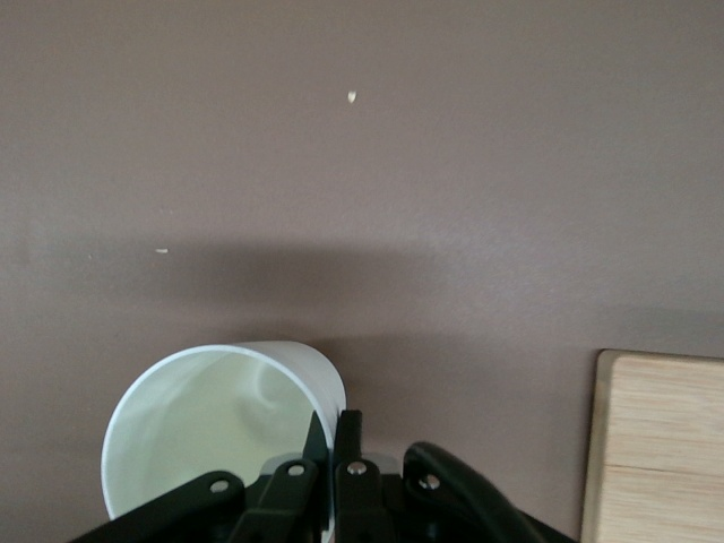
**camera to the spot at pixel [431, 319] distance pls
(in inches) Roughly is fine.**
about 9 inches

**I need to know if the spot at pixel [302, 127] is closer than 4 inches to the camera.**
nope

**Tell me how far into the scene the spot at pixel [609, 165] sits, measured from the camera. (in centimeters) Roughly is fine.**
about 22 centimeters

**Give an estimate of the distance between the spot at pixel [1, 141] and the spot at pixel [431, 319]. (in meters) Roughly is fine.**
about 0.25 meters

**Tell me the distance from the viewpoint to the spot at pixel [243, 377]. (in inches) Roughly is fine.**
about 8 inches

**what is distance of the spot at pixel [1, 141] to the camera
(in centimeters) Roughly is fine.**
about 23 centimeters

